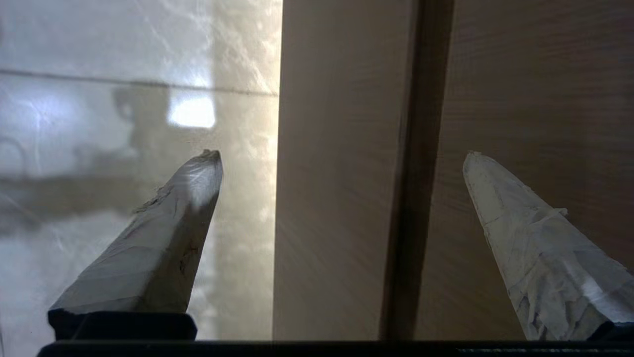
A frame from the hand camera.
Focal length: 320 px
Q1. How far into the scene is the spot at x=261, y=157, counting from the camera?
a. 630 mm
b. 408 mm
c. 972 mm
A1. a

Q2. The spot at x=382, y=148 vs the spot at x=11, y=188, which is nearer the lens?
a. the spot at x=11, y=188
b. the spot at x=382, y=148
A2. b

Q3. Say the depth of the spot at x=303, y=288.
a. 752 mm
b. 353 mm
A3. b

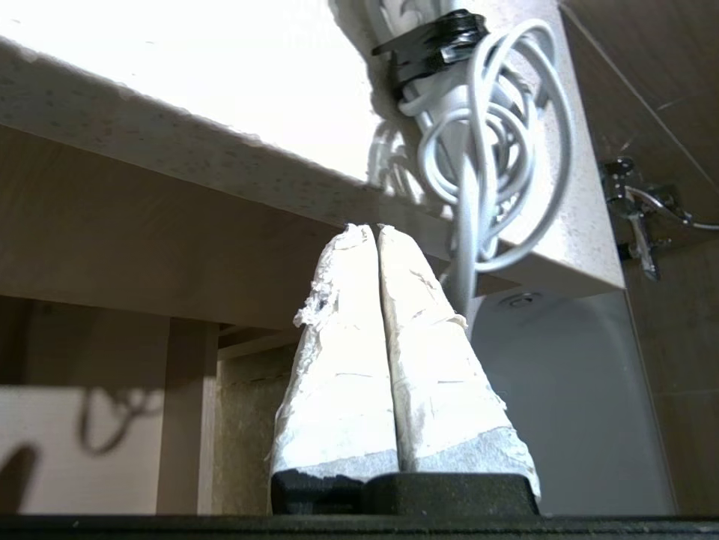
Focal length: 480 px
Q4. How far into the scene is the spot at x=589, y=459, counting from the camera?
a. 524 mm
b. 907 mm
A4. b

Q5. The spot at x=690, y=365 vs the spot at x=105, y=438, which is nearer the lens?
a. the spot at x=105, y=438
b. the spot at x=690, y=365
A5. a

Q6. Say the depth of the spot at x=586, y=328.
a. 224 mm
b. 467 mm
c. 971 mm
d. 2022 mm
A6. c

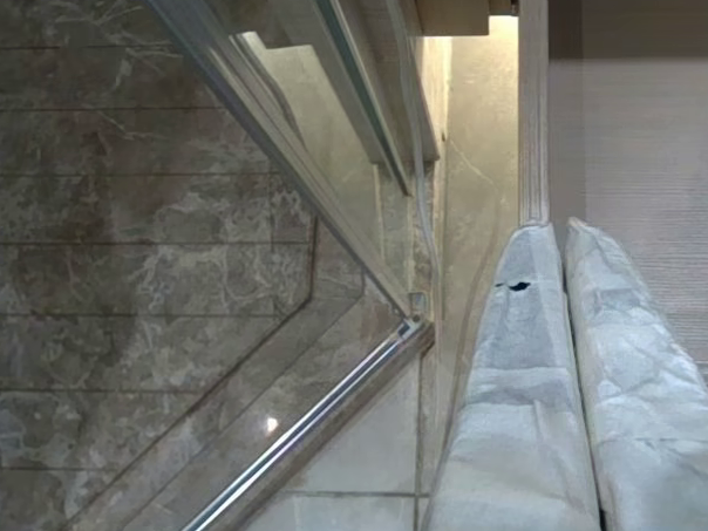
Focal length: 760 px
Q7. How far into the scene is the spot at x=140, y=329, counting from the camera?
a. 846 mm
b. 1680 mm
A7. a

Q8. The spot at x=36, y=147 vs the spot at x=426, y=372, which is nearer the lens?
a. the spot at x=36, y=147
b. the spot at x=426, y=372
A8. b

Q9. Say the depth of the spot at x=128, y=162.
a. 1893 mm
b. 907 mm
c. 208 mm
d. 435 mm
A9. b

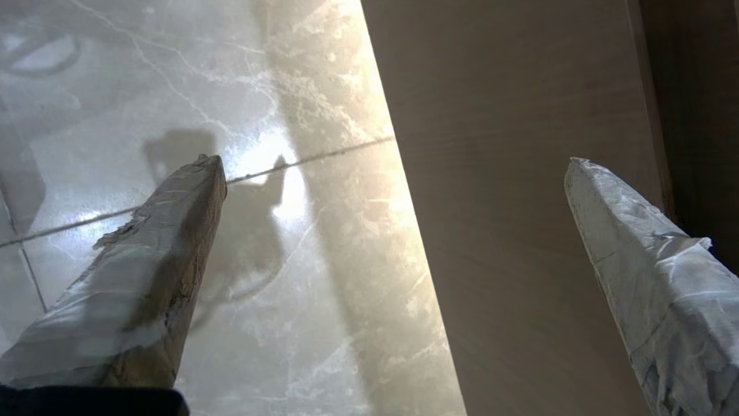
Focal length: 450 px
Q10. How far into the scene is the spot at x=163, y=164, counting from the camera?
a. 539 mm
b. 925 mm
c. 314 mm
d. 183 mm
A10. a

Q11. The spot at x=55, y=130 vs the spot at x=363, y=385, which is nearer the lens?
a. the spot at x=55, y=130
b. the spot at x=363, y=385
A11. a

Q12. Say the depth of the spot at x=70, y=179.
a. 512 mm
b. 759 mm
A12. a

